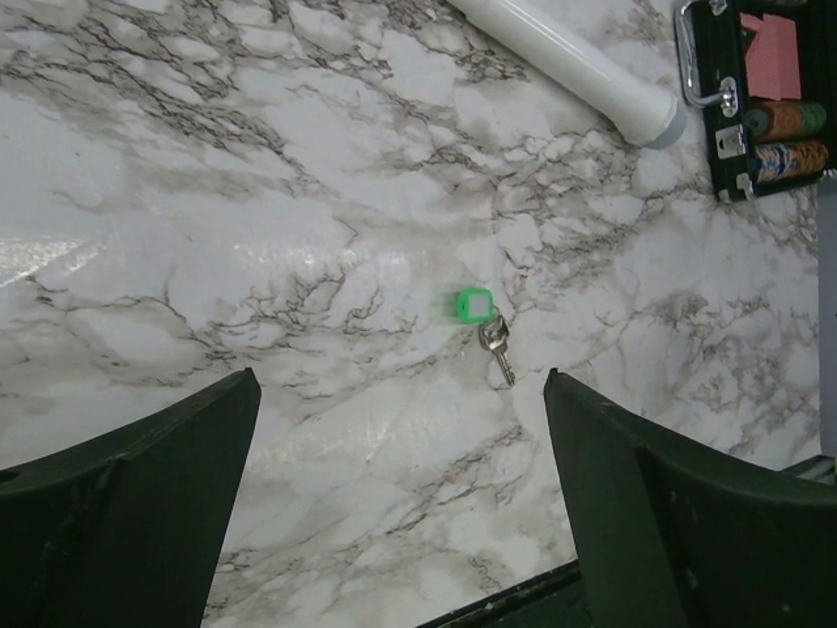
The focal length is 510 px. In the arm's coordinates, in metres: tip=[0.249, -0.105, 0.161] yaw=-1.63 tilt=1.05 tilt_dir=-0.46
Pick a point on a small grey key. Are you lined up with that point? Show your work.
Small grey key: pixel (495, 330)
Where the gripper would land if lowered straight down: (253, 368)
Error right in the picture: about 0.168 m
Error up in the picture: about 0.023 m
Picture right, in the arm's axes = (cos(yaw), sin(yaw)) = (cos(-1.63), sin(-1.63)) = (-0.059, -0.998)
Picture up, in the arm's axes = (-sin(yaw), cos(yaw)) = (0.998, -0.059)
Move = error right * picture right + error up * picture up = 0.168 * (-0.059, -0.998) + 0.023 * (0.998, -0.059) = (0.013, -0.169) m
Goal = tip + move = (0.249, -0.105) + (0.013, -0.169) = (0.262, -0.274) m
Length of the move = sqrt(0.013^2 + (-0.169)^2) = 0.169 m
Lined up (within 0.02 m)? 0.169 >= 0.02, so no
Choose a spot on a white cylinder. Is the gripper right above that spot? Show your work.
White cylinder: pixel (644, 110)
Where the gripper would land if lowered straight down: (253, 368)
Error right in the picture: about 0.287 m
Error up in the picture: about 0.197 m
Picture right, in the arm's axes = (cos(yaw), sin(yaw)) = (cos(-1.63), sin(-1.63)) = (-0.059, -0.998)
Picture up, in the arm's axes = (-sin(yaw), cos(yaw)) = (0.998, -0.059)
Move = error right * picture right + error up * picture up = 0.287 * (-0.059, -0.998) + 0.197 * (0.998, -0.059) = (0.180, -0.298) m
Goal = tip + move = (0.249, -0.105) + (0.180, -0.298) = (0.429, -0.403) m
Length of the move = sqrt(0.180^2 + (-0.298)^2) = 0.348 m
Lined up (within 0.02 m)? 0.348 >= 0.02, so no
